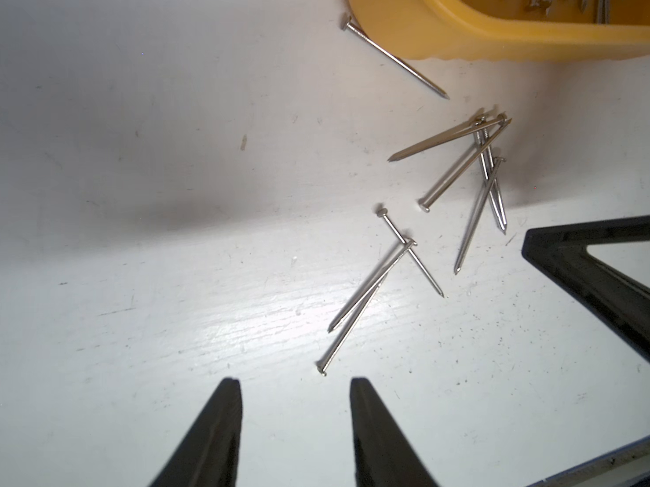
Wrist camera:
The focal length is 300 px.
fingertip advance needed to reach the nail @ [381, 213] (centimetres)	9.7
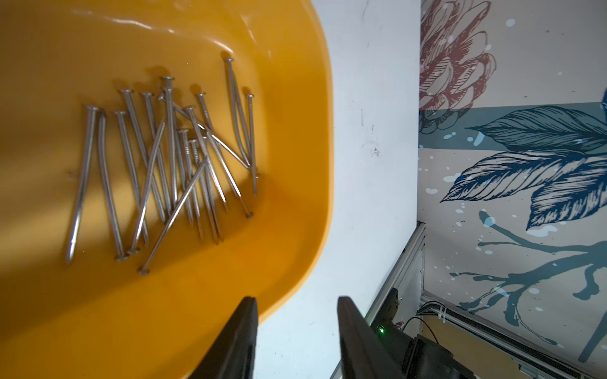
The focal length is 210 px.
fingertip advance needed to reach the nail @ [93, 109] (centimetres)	4.4
